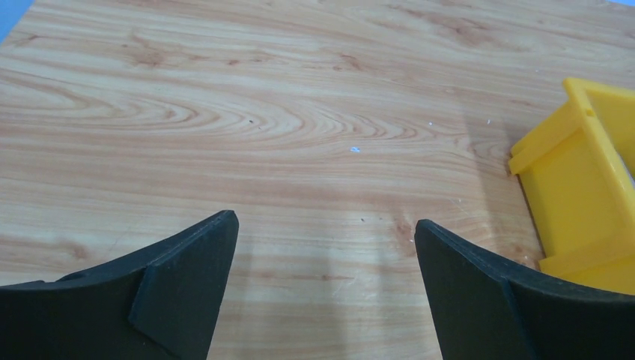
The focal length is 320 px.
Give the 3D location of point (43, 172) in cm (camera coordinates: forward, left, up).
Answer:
(20.9, 18.3, 0.7)

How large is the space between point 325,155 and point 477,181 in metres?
0.13

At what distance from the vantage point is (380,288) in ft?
0.69

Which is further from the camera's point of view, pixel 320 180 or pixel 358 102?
pixel 358 102

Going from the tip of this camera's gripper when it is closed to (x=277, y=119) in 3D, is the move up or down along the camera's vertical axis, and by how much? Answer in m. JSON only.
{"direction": "up", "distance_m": 0.071}

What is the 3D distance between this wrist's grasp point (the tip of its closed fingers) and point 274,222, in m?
0.08

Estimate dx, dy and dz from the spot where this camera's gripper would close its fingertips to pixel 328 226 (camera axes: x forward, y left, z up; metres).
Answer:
(0.076, -0.004, -0.012)

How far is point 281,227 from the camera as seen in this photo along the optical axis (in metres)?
0.22

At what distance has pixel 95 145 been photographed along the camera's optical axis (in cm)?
22.5

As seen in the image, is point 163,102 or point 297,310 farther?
point 163,102

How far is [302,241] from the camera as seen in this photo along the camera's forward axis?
21.7 centimetres

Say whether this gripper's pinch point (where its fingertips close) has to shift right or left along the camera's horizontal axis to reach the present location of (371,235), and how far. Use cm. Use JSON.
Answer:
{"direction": "right", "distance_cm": 3.5}

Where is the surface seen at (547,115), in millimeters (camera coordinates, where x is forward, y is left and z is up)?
(332, -233, 71)

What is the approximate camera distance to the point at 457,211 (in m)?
0.25

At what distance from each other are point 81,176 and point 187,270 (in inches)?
6.31

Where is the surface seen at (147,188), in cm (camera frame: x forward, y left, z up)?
(21.6, 11.8, -0.4)

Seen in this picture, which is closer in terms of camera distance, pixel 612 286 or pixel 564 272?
pixel 612 286

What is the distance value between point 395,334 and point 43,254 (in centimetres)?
21.4

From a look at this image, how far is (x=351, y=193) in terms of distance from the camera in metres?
0.24

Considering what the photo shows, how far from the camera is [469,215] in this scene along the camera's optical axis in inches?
9.92

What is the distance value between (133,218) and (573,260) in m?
0.29

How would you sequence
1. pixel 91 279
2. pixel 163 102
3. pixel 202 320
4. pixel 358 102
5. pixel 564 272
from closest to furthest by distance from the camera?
pixel 91 279 < pixel 202 320 < pixel 564 272 < pixel 163 102 < pixel 358 102

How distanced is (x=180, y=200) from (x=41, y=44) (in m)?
0.19

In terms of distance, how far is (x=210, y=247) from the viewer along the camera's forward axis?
0.412 ft

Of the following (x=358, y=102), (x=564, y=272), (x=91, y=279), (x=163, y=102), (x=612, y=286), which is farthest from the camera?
(x=358, y=102)

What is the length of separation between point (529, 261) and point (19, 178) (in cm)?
35.6

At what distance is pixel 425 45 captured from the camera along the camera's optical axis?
1.162 ft
